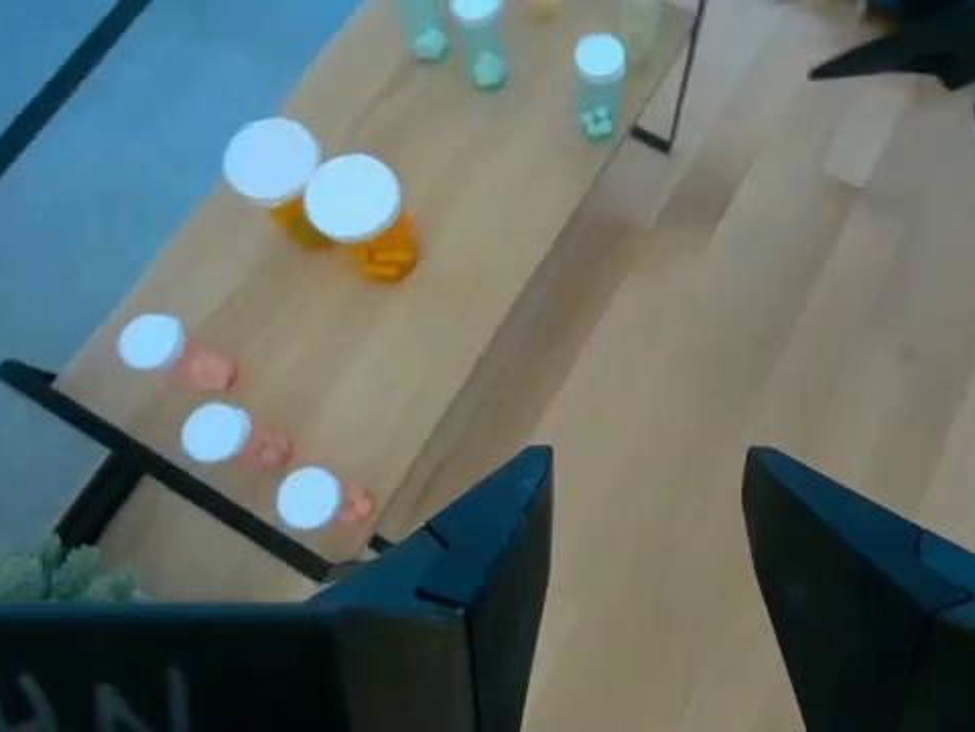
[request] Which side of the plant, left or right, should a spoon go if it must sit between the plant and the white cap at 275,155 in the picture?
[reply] right
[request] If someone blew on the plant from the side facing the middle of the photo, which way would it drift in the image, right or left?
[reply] left
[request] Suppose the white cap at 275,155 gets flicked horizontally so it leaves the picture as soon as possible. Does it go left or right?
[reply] left
